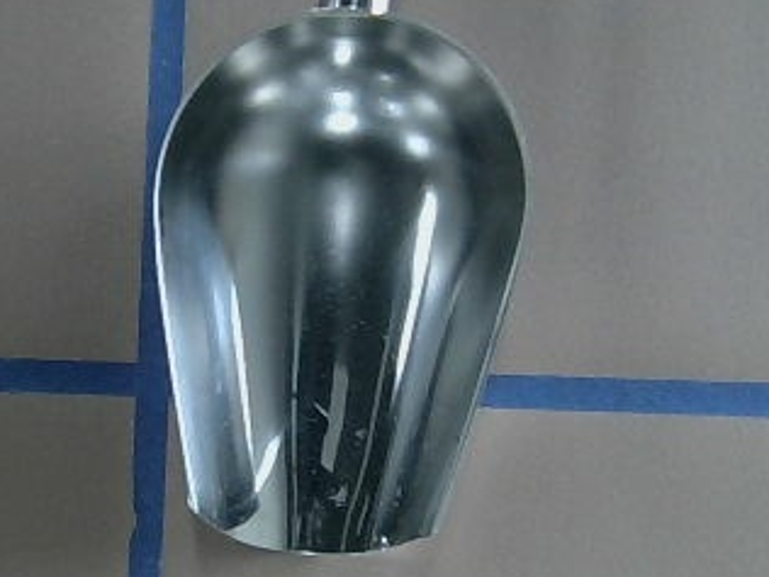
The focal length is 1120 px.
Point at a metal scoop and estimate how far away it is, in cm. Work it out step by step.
Location: (341, 298)
Endpoints: (154, 193), (524, 193)
Size in the image = 524 - 154 = 370 px
Real size ~ 9.7 cm
Distance from the camera = focal length * real size / size in the image = 1120 * 9.7 / 370 = 29.4 cm
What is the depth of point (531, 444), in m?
0.332
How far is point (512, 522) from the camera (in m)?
0.332
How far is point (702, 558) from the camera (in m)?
0.330
